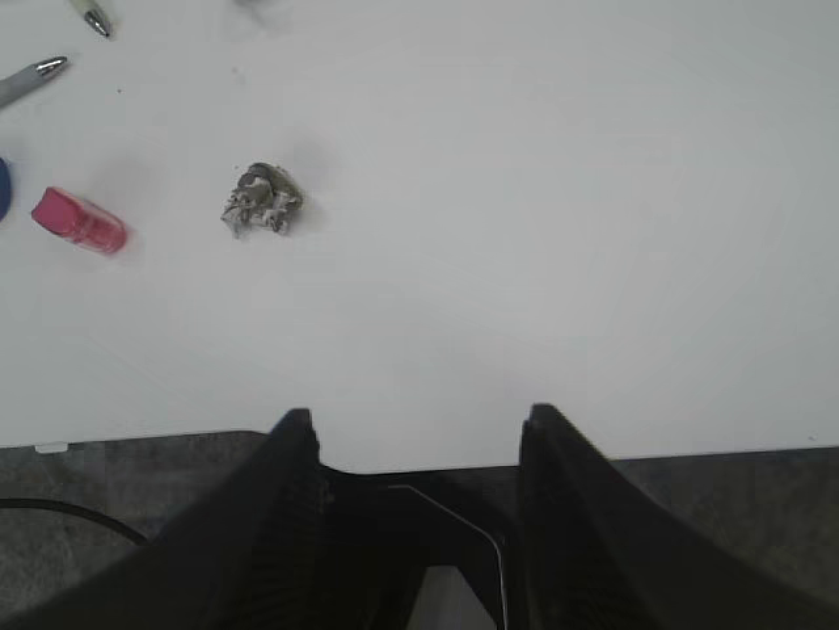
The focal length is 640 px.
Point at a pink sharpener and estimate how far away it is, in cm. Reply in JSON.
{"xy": [83, 221], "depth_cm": 31.4}
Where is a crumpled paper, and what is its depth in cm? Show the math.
Pixel: (264, 197)
Edge pixels: (233, 187), (295, 222)
Span in the image = sqrt((295 - 233)^2 + (222 - 187)^2) = 71 px
True span ≈ 3.4 cm
Depth = focal length * true span / span in the image = 640 * 3.4 / 71 = 30.6 cm
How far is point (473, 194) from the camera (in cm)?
31.9
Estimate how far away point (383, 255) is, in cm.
32.1
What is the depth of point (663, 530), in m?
0.08
